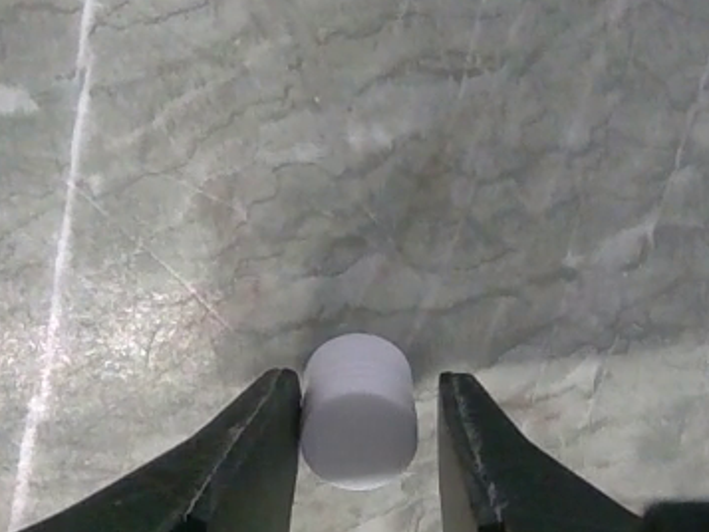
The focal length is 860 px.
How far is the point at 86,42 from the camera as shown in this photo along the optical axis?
13.8cm

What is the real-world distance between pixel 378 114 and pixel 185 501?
0.250ft

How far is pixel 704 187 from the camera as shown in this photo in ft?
0.484

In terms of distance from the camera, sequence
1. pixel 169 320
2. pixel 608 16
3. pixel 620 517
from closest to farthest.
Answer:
pixel 620 517 → pixel 608 16 → pixel 169 320

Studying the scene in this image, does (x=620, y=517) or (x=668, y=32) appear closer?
(x=620, y=517)

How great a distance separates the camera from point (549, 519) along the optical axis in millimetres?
80

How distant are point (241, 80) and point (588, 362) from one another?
81 millimetres

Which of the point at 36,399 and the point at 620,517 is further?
the point at 36,399

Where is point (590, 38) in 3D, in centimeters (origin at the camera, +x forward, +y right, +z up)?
(13.8, 3.8, 3.7)

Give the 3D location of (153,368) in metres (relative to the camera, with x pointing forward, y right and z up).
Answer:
(0.160, -0.037, -0.019)

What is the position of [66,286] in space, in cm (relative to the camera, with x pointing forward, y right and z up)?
(15.4, -5.0, -0.4)

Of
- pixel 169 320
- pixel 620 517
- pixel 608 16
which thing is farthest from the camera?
pixel 169 320

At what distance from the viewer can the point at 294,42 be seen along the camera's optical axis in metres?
0.138

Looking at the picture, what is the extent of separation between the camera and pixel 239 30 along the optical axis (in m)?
0.138

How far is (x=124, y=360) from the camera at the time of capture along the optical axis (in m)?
0.159

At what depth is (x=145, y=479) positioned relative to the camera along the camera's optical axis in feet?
0.316

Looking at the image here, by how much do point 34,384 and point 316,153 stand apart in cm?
6.8

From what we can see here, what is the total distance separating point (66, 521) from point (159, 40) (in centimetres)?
8.1

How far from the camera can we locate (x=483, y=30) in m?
0.138

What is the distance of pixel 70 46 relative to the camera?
139 mm

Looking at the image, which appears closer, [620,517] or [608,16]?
[620,517]

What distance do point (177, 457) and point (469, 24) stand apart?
0.080m

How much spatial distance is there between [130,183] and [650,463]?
113 mm
